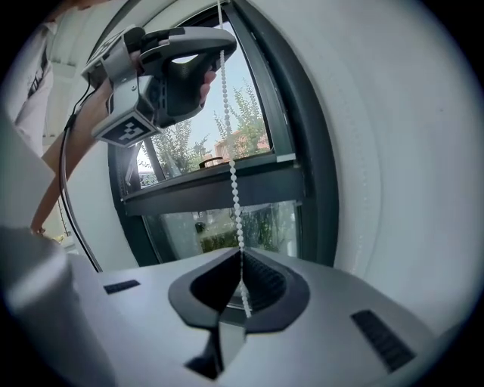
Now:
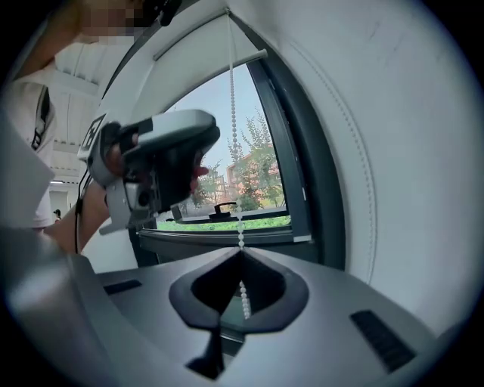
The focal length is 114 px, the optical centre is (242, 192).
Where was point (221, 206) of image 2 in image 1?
[206, 163]
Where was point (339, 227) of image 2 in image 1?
[322, 132]
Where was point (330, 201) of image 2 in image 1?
[308, 107]
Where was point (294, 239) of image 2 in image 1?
[277, 158]
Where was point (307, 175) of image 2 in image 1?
[286, 96]
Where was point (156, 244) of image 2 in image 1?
[139, 205]
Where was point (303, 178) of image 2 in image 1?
[282, 100]
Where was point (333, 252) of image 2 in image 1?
[320, 160]
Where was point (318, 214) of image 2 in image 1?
[299, 126]
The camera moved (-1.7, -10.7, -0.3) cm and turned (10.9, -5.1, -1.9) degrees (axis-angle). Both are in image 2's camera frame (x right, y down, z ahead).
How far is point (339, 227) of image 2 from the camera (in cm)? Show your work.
In image 1: (322, 132)
Lens distortion: too large to triangulate
Depth by eye ≈ 13.5 cm
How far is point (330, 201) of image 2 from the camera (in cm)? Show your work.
In image 1: (308, 107)
Lens distortion: too large to triangulate
Depth by eye ≈ 14.3 cm
